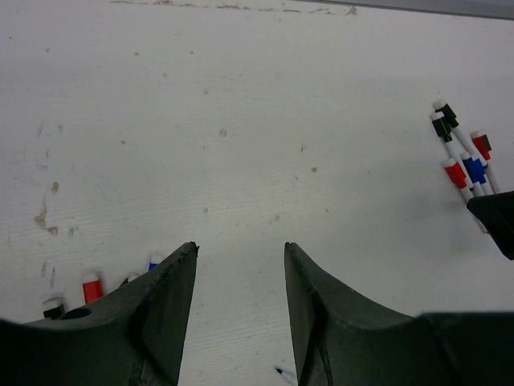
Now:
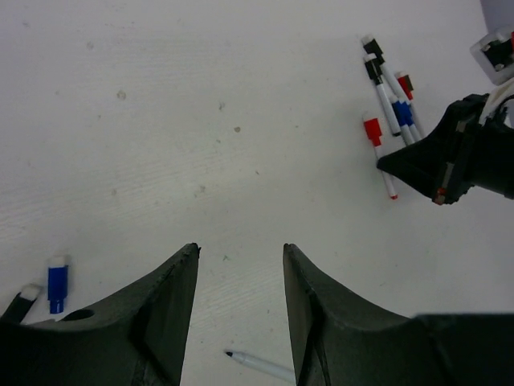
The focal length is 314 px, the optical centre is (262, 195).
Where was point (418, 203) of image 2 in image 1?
[490, 263]
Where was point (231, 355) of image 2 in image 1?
[281, 372]
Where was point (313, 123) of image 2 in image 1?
[385, 171]
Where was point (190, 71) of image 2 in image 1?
[280, 117]
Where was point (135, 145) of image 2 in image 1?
[227, 174]
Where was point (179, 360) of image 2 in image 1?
on the gripper
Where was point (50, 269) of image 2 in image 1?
[150, 264]
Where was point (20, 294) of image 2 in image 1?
[127, 279]
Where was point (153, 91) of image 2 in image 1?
[248, 131]
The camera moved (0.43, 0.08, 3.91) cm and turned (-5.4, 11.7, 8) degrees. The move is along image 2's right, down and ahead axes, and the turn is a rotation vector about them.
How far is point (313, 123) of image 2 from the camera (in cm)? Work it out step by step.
Same point in image 1: (385, 171)
Lens distortion: small
With the camera's turn undone = (385, 171) rotated by (5.4, -11.7, -8) degrees = (311, 131)
Disparity in y = 131 - 123 = 8 px, too small to triangulate
Estimated depth ≈ 35.5 cm
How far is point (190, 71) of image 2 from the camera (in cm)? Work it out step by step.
Same point in image 1: (280, 117)
Lens distortion: small
With the camera's turn undone = (280, 117) rotated by (5.4, -11.7, -8) degrees = (202, 86)
Disparity in y = 86 - 71 = 15 px
Pixels from centre = 86 - 195 = -109 px
Depth = (focal length · move down - pixels from centre · move ahead) / disparity = (314 · 0.08 - (-109) · 3.91) / 15 = (25.12 - (-426.19)) / 15 = 451.31 / 15 = 30.1 cm
